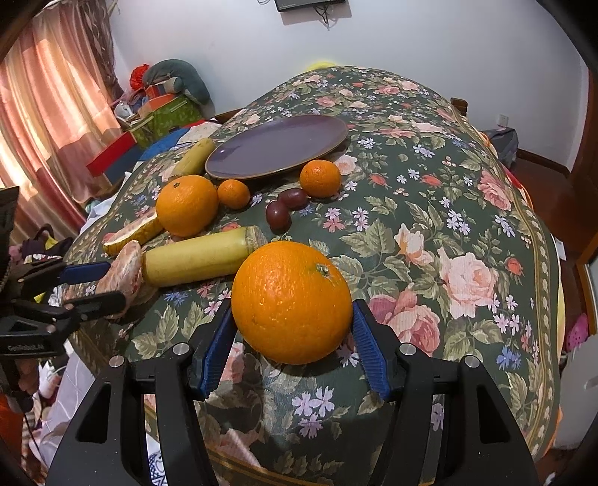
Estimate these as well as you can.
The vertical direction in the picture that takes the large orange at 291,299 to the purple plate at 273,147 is up.
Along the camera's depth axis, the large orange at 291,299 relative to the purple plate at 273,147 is closer.
